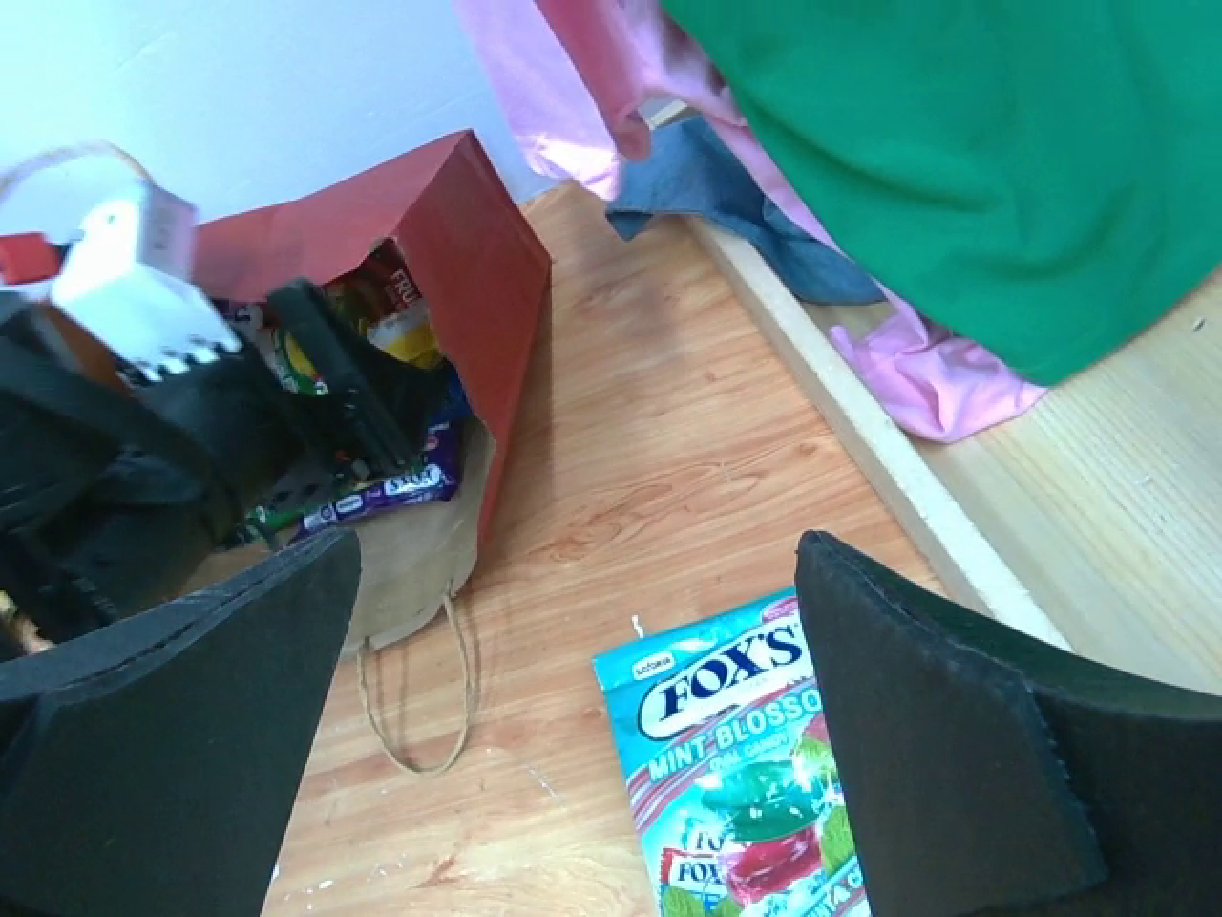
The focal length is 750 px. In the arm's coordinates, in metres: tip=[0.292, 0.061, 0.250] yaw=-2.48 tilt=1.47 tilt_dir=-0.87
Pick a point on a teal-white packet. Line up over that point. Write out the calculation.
Teal-white packet: at (736, 747)
Spot straight below the gripper: (798, 761)
Gap right in the picture ≈ -0.027 m
Gap up in the picture ≈ 0.008 m
Picture right, in the arm's axes = (cos(yaw), sin(yaw)) = (cos(-2.48), sin(-2.48)) = (-0.789, -0.614)
Picture up, in the arm's axes = (-sin(yaw), cos(yaw)) = (0.614, -0.789)
Move = gap right × picture right + gap up × picture up = -0.027 × (-0.789, -0.614) + 0.008 × (0.614, -0.789) = (0.026, 0.010) m
Target = tip + move = (0.292, 0.061) + (0.026, 0.010) = (0.318, 0.071) m
Length of the move = √(0.026² + 0.010²) = 0.028 m
Lined up before moving (within 0.02 m)? 0.028 ≥ 0.02, so no
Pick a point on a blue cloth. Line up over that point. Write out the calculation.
Blue cloth: at (736, 191)
Spot straight below the gripper: (798, 761)
Gap right in the picture ≈ 0.017 m, after correcting for the viewing angle (in raw pixels, the point is left of the landing spot)
Gap up in the picture ≈ 0.319 m
Picture right, in the arm's axes = (cos(yaw), sin(yaw)) = (cos(-2.48), sin(-2.48)) = (-0.789, -0.614)
Picture up, in the arm's axes = (-sin(yaw), cos(yaw)) = (0.614, -0.789)
Move = gap right × picture right + gap up × picture up = 0.017 × (-0.789, -0.614) + 0.319 × (0.614, -0.789) = (0.182, -0.262) m
Target = tip + move = (0.292, 0.061) + (0.182, -0.262) = (0.474, -0.201) m
Length of the move = √(0.182² + (-0.262)²) = 0.319 m
Lined up before moving (within 0.02 m)? 0.319 ≥ 0.02, so no
